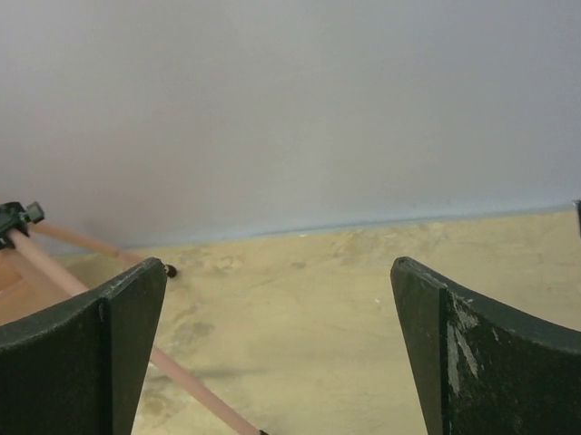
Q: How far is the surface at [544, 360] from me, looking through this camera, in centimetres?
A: 6.4 cm
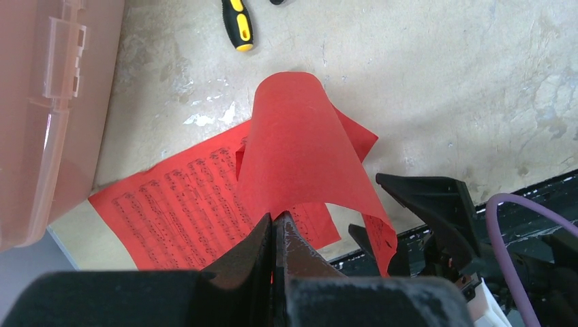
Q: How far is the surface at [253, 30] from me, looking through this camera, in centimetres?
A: 35.8 cm
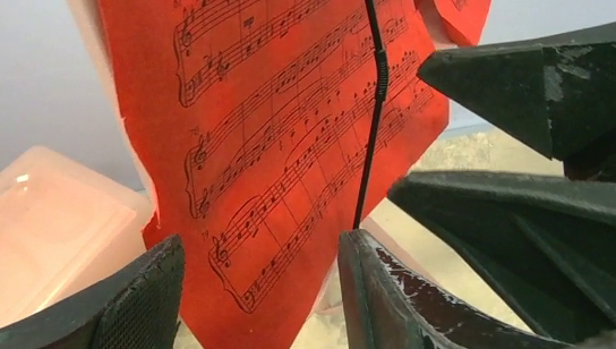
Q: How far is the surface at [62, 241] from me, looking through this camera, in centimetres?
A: 49.5 cm
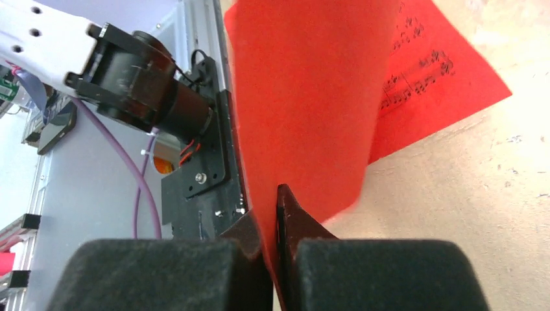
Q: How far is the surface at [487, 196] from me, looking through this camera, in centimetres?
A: 19.1 cm
